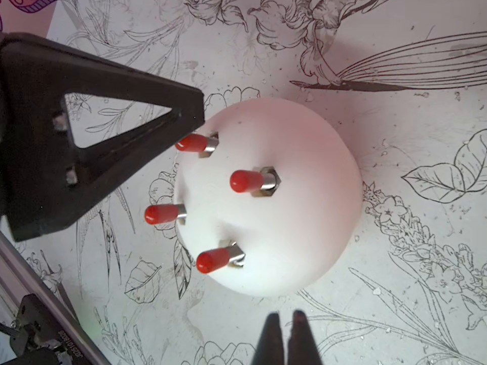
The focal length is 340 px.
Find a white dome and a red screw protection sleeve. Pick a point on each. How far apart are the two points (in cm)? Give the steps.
White dome: at (278, 208), depth ≈ 17.2 cm
Red screw protection sleeve: at (245, 180), depth ≈ 15.3 cm
Offset across the image ≈ 2.1 cm
Depth offset = 17.2 − 15.3 = 1.9 cm
Straight-line distance = √(offset across the image² + depth offset²) = √(2.1² + 1.9²) = 2.8 cm
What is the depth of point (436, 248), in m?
0.23
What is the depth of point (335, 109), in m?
0.28
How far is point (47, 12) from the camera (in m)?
0.53
